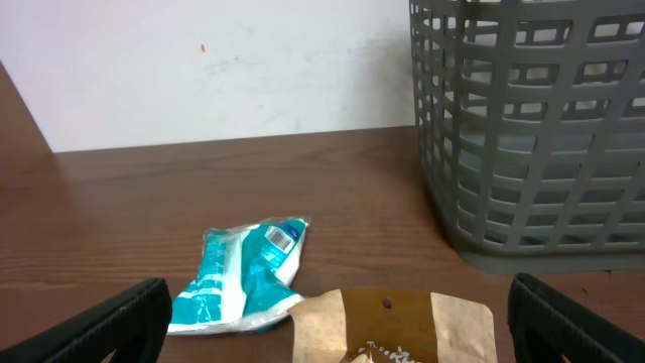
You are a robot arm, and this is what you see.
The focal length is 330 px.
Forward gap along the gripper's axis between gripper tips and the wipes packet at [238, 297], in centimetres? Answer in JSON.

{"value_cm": 12.1}

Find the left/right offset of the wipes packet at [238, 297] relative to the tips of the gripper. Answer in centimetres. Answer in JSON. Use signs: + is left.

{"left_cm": 6.8}

